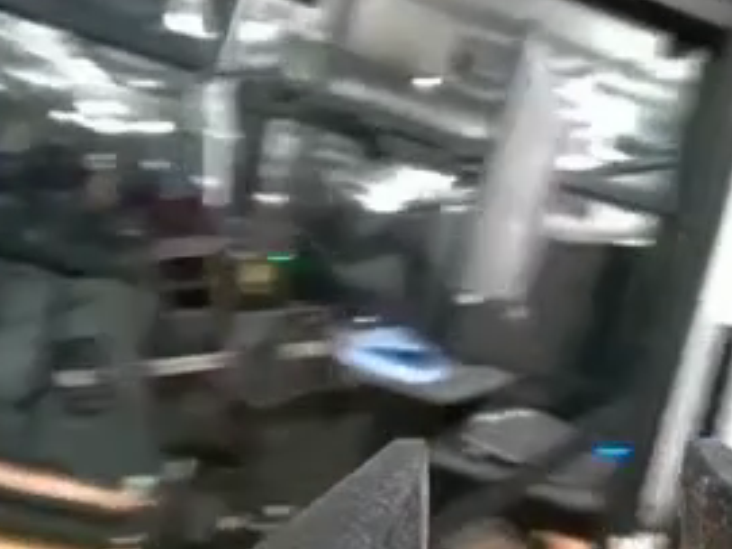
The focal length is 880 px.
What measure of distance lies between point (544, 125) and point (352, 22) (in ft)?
8.042

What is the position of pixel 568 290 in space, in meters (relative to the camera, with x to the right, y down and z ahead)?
(0.923, 0.073, 3.890)

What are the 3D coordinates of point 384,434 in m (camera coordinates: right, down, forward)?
(0.029, 0.223, 1.219)

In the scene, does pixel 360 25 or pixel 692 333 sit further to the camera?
pixel 360 25

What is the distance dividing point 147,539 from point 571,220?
10.897ft

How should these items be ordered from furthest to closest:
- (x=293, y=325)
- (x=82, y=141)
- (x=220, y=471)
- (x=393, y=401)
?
(x=82, y=141)
(x=393, y=401)
(x=220, y=471)
(x=293, y=325)

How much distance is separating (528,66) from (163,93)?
2.717 meters

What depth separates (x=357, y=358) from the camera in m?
1.276

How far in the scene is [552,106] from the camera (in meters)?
1.325

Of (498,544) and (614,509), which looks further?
(498,544)

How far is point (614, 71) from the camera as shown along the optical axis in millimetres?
3743

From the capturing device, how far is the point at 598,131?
376.8 cm

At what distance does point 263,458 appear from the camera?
728mm

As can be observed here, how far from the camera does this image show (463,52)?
365.5 cm

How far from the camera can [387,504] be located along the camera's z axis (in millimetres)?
85

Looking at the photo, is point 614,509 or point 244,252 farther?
point 614,509

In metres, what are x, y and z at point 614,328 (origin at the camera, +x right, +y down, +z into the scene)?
(1.148, 0.248, 3.919)

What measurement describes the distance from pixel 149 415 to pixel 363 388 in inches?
25.13

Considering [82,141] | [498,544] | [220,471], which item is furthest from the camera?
[82,141]

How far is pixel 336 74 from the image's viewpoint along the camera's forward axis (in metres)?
3.615

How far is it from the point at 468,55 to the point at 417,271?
99.0 cm

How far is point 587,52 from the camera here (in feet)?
12.218

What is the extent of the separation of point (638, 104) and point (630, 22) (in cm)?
34.6
